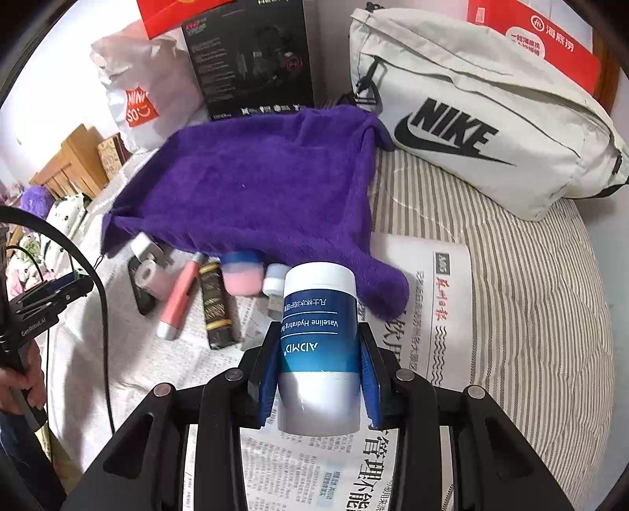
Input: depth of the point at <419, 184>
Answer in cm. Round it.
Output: 25 centimeters
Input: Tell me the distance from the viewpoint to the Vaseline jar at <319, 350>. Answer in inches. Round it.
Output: 4 inches
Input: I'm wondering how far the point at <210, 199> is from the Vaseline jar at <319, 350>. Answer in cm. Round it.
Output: 24 centimeters
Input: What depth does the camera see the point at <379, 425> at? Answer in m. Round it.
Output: 0.06 meters
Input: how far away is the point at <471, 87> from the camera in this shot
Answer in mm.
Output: 158 millimeters
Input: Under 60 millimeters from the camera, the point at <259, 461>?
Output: no
